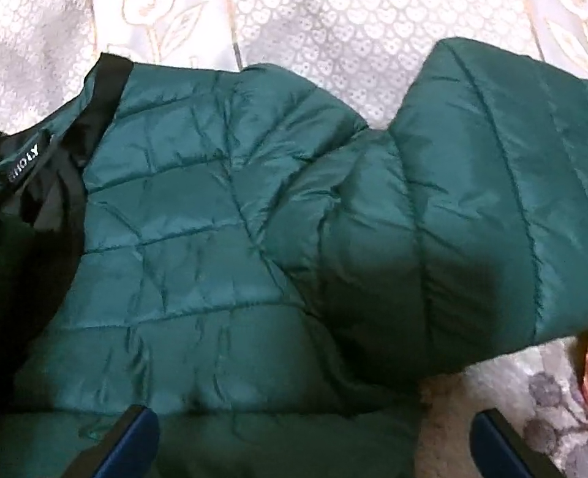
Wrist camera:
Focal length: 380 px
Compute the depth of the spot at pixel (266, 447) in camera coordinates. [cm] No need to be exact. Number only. 11
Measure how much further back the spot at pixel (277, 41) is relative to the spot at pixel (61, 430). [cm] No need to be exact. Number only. 12
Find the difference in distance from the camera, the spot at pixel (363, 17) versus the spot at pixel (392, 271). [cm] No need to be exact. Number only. 9
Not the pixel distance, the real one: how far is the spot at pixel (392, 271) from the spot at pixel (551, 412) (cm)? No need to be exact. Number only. 11
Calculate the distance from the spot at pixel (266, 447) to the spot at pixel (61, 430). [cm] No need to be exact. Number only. 9
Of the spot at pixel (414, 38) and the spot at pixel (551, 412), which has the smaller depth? spot at pixel (551, 412)
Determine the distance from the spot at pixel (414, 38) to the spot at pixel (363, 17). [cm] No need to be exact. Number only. 4
